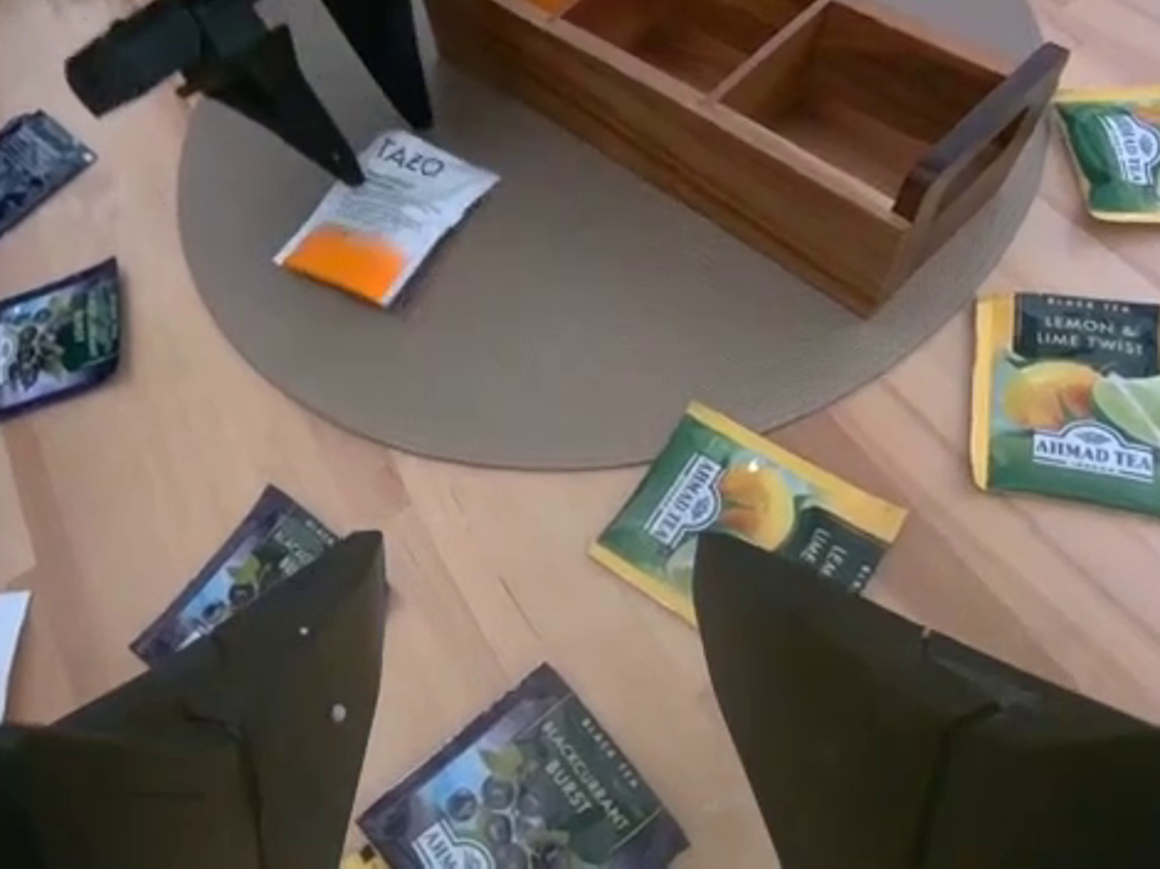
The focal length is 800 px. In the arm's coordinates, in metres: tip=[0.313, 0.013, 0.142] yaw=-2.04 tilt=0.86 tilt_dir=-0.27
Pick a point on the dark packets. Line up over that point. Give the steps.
Dark packets: pixel (519, 808)
Spot straight below the gripper: (623, 718)
Offset right in the picture ≈ -0.032 m
Offset up in the picture ≈ -0.025 m
Picture right, in the arm's axes = (cos(yaw), sin(yaw)) = (cos(-2.04), sin(-2.04)) = (-0.452, -0.892)
Picture up, in the arm's axes = (-sin(yaw), cos(yaw)) = (0.892, -0.452)
Move = offset right × picture right + offset up × picture up = -0.032 × (-0.452, -0.892) + (-0.025) × (0.892, -0.452) = (-0.008, 0.040) m
Goal = tip + move = (0.313, 0.013) + (-0.008, 0.040) = (0.305, 0.053) m
Length of the move = √((-0.008)² + 0.040²) = 0.041 m
Lined up to begin with (within 0.02 m)? 0.041 ≥ 0.02, so no
